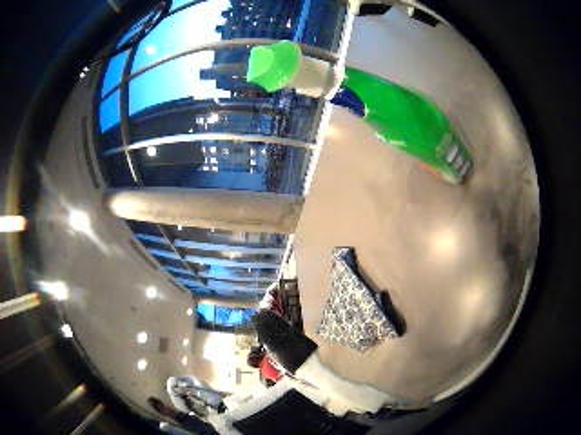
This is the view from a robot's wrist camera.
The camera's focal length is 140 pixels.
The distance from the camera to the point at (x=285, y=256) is 325 cm.
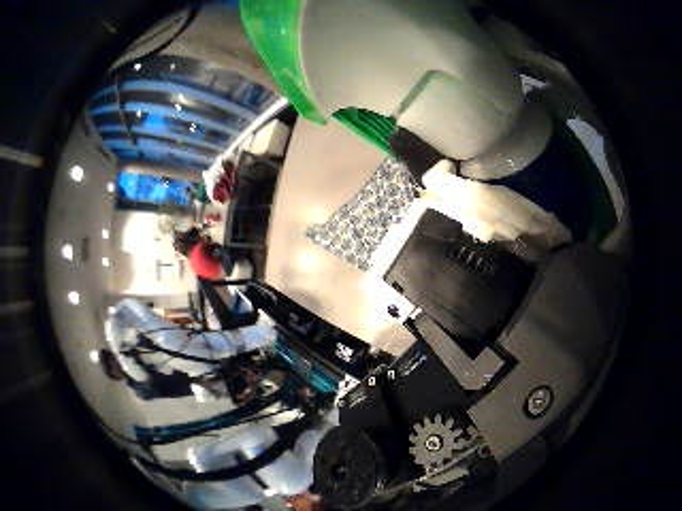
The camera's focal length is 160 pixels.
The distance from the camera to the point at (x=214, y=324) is 67 cm.
